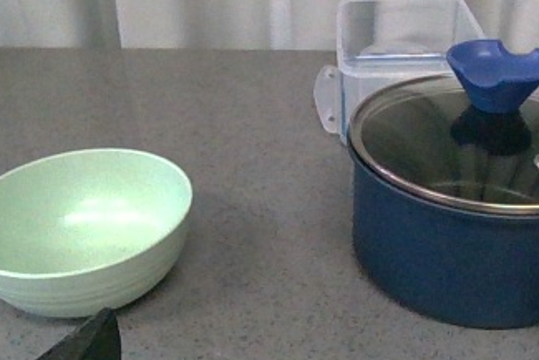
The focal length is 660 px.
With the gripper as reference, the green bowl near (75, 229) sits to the left.
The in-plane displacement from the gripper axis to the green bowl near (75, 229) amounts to 17 centimetres to the left and 18 centimetres down.
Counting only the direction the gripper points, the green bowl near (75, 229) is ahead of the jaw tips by 28 centimetres.
